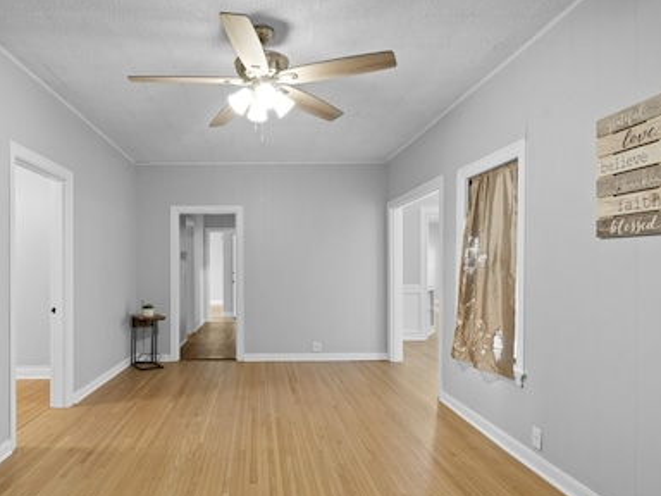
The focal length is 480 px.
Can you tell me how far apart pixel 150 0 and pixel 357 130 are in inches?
111

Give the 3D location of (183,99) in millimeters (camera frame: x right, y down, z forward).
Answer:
(-1214, -1210, 3798)

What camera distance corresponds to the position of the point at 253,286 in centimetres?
618

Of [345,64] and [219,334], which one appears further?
[219,334]

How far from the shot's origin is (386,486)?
106 inches

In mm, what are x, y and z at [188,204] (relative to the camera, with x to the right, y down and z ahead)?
(-1888, -573, 6087)

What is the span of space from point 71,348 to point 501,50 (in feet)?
13.2

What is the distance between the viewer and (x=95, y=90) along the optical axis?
3.56m

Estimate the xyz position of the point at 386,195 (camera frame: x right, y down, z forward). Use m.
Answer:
(0.69, -0.68, 6.50)

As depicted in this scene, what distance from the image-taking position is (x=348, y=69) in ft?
8.53

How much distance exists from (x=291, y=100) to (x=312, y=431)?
2.34 m

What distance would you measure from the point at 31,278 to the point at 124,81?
279cm

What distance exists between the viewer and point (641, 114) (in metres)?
2.34

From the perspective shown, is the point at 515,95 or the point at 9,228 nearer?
the point at 9,228

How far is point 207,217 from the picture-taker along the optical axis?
998 cm

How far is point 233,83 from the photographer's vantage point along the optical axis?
9.11 feet

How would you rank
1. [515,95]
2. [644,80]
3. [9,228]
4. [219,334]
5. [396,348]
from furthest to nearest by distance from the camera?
[219,334] → [396,348] → [515,95] → [9,228] → [644,80]

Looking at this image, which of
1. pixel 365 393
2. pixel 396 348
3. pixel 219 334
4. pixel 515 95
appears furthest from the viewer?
pixel 219 334

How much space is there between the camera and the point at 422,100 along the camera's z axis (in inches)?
166

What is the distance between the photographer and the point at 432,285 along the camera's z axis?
9632 millimetres

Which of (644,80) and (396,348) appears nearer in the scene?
(644,80)

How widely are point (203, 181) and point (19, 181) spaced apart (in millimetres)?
2162

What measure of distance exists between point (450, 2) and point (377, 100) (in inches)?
57.8
